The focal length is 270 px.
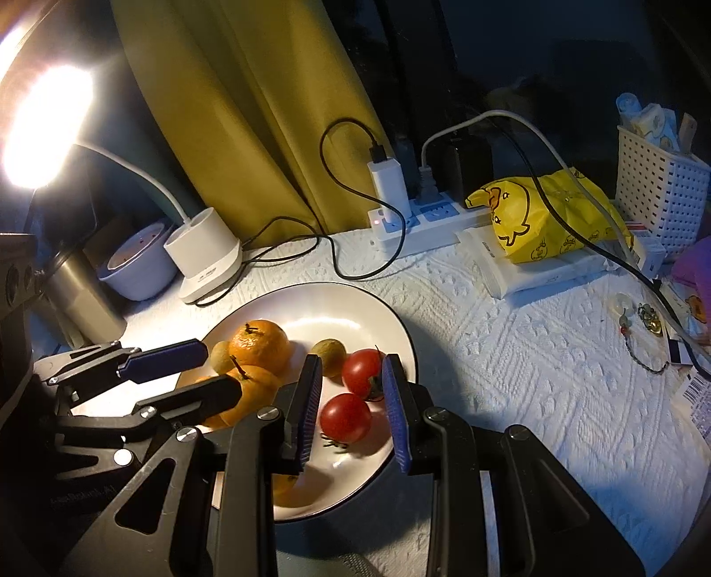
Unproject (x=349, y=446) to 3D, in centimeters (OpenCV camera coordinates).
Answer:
(-0.2, 8.7, 13.6)

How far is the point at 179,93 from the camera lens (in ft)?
0.644

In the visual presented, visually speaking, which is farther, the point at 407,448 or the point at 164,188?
the point at 164,188

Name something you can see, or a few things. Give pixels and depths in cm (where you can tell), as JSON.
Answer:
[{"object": "steel cup", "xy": [84, 292]}, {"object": "white plate", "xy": [355, 310], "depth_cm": 19.7}, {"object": "longan", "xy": [331, 355], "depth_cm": 16.7}]

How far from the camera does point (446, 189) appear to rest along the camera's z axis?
0.267 metres

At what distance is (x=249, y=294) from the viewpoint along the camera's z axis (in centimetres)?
29.0

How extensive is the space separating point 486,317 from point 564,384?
77mm

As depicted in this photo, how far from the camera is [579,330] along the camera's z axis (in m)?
0.143

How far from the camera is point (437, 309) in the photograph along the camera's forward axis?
20.2 centimetres

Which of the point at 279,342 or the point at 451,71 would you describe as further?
the point at 451,71

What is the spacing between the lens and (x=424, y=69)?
8.95 inches

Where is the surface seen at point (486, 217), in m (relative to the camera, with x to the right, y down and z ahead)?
(0.132, -0.072, 0.239)

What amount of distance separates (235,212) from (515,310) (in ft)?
1.126

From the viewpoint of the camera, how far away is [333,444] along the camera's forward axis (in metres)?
0.139

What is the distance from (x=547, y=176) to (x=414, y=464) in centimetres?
25.9

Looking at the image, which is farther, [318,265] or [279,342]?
[318,265]

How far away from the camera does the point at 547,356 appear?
5.58 inches

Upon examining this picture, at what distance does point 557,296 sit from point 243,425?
0.723ft
